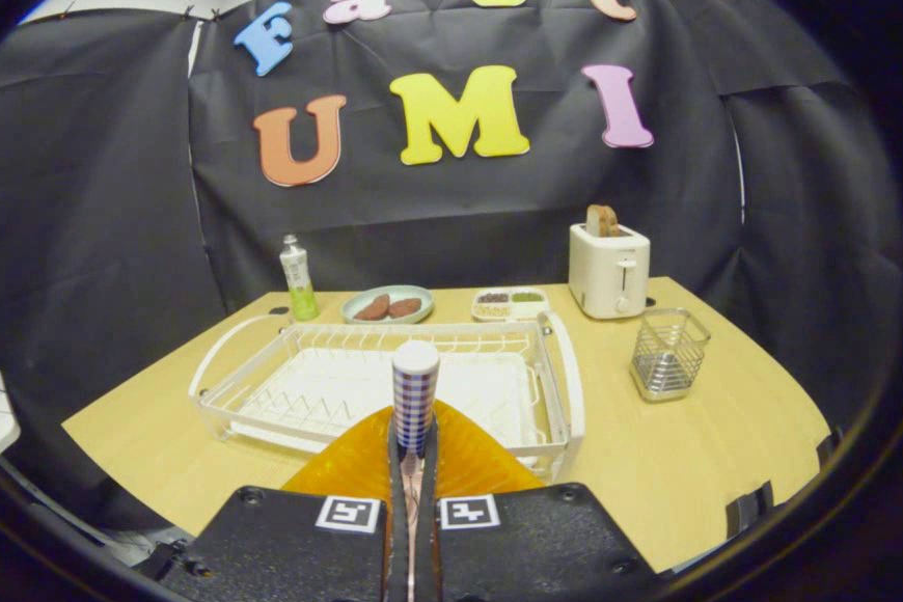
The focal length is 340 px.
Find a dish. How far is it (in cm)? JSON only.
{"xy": [401, 293], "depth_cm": 82.8}
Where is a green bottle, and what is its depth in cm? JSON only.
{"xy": [291, 256], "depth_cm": 69.1}
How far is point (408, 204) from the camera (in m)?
0.89
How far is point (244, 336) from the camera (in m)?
0.64
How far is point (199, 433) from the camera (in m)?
0.33
